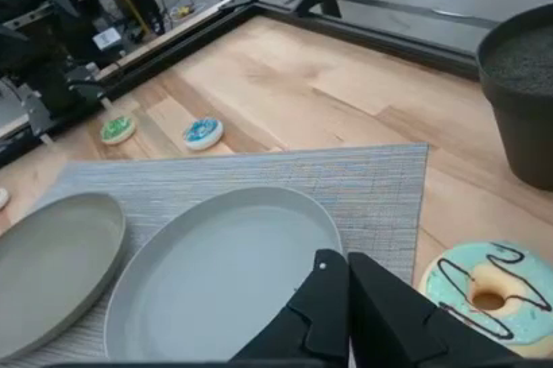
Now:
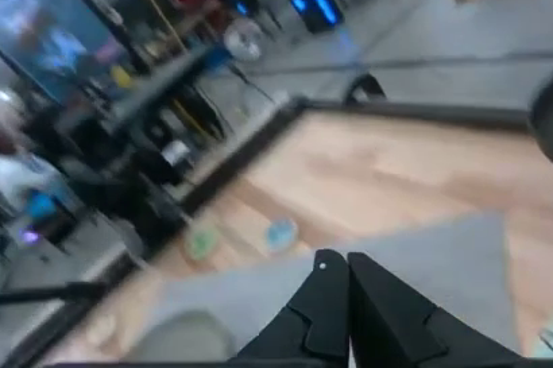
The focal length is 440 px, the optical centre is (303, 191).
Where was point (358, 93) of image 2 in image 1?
[313, 9]
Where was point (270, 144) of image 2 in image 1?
[210, 41]
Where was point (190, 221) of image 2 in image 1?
[108, 105]
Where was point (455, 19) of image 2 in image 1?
out of view
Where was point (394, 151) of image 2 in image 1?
[337, 72]
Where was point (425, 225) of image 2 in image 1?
[352, 149]
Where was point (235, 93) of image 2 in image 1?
out of view
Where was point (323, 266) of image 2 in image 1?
on the gripper
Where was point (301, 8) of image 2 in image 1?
out of view
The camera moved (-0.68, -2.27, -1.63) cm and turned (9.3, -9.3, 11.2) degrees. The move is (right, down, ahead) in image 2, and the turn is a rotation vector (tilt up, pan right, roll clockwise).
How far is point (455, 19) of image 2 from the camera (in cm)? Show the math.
Same point in image 1: out of view, so can't triangulate
Depth by eye ≈ 303.6 cm
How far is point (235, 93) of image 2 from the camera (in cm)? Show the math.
Same point in image 1: out of view, so can't triangulate
Depth by eye ≈ 423.4 cm
